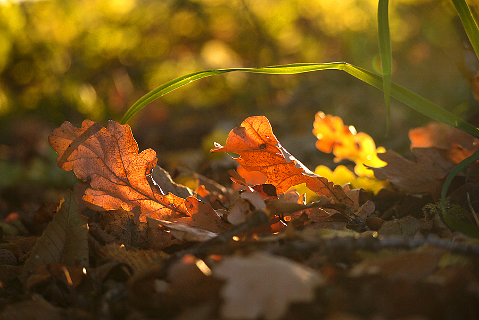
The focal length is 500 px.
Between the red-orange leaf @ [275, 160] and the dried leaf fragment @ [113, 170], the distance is 8.9 centimeters.
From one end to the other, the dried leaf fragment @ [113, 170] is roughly 8.5 centimeters.
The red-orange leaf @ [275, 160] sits 27.4 centimeters from the camera.
